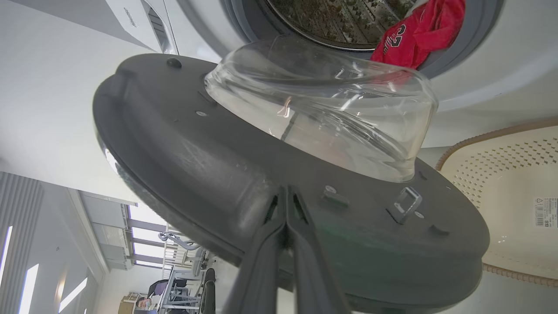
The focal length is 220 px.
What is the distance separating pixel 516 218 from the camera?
35.9 cm

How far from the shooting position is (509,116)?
13.69 inches

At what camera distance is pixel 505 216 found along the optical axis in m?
0.36

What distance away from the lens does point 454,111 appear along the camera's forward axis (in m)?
0.39

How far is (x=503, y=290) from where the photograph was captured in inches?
16.51

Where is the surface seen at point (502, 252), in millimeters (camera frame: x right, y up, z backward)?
(374, -130, -338)

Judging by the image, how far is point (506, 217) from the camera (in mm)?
361

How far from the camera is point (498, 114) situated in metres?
0.35

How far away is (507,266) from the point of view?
31.8cm

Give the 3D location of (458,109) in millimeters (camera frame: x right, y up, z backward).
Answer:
(330, 119, -383)

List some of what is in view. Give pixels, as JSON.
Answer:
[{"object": "holey steel drum", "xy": [339, 17]}]
